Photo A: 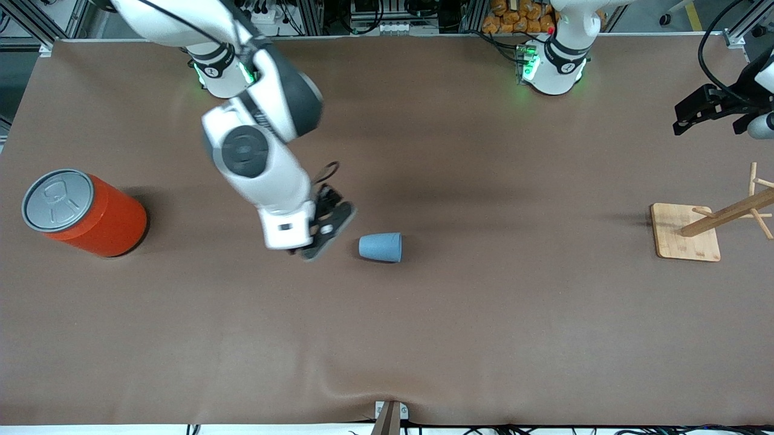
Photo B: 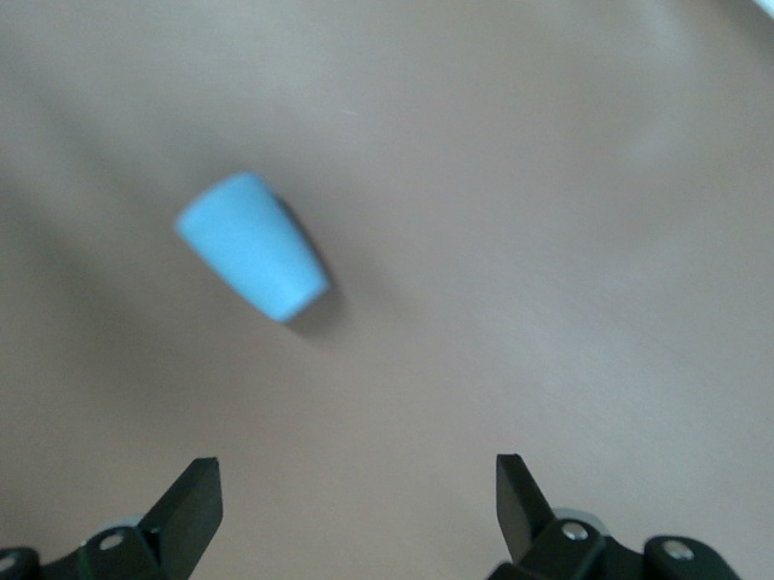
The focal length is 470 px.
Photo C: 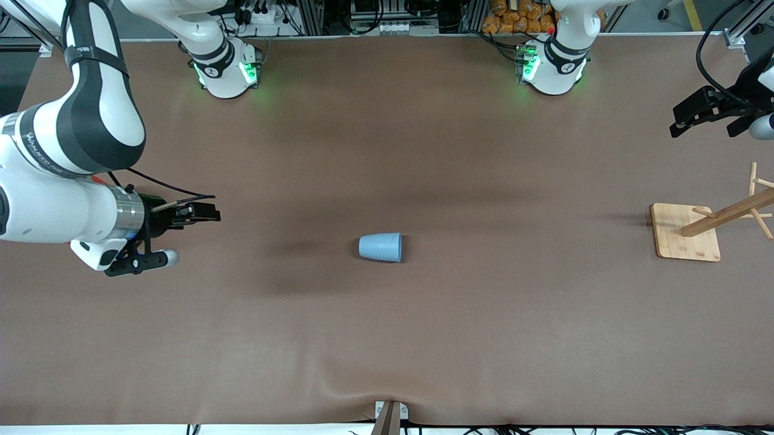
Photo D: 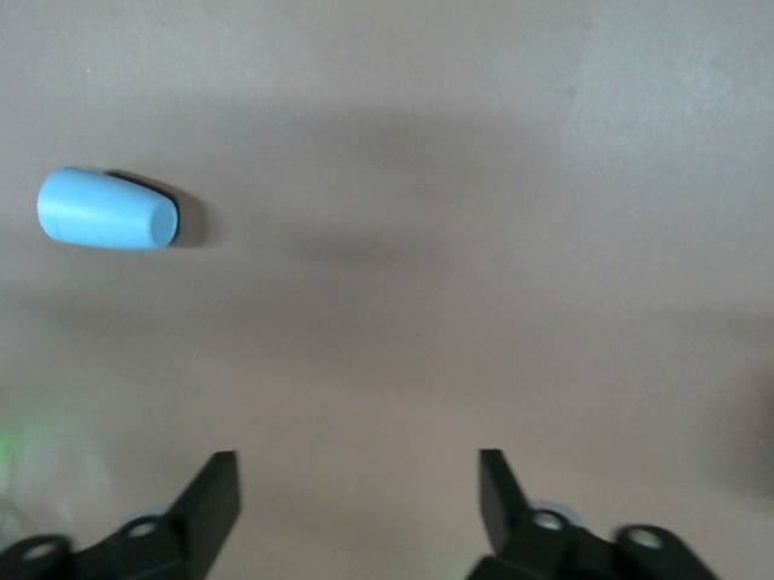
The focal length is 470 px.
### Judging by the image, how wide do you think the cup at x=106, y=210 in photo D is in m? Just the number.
0.082

